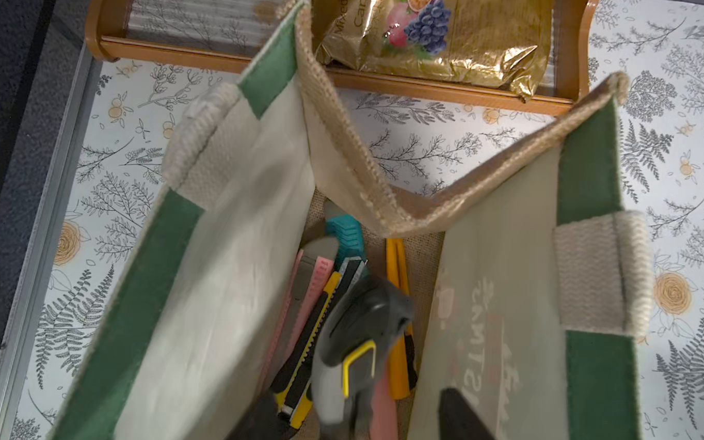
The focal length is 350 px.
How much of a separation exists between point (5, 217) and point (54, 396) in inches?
6.66

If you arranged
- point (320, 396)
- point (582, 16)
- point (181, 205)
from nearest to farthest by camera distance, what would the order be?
point (181, 205), point (320, 396), point (582, 16)

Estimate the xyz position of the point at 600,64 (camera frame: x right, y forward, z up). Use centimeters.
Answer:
(28.5, 39.3, 16.8)

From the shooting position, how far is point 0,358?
356 mm

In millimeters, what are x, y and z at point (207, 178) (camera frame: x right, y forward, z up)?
(-51, 124, 14)

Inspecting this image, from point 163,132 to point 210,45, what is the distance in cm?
10.1

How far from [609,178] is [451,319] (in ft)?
0.545

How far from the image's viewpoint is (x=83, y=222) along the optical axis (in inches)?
13.15

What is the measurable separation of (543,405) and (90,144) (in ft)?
1.374

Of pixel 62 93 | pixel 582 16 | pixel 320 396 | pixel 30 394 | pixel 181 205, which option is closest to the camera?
pixel 181 205

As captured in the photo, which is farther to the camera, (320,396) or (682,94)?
(682,94)

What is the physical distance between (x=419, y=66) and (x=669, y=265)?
1.070ft

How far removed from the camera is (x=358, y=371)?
0.255 m

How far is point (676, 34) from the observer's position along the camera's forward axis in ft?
1.333

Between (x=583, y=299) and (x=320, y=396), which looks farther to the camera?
(x=320, y=396)

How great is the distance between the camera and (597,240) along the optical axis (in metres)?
0.127

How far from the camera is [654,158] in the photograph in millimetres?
381

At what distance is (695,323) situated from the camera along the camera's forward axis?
35.9cm

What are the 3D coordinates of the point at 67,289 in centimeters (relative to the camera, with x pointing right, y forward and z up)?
(-26.4, 32.5, -5.9)

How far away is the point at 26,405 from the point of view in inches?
12.18

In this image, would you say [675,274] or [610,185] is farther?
[675,274]

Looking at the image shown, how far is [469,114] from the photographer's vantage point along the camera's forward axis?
374 millimetres

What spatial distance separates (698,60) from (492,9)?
289 millimetres
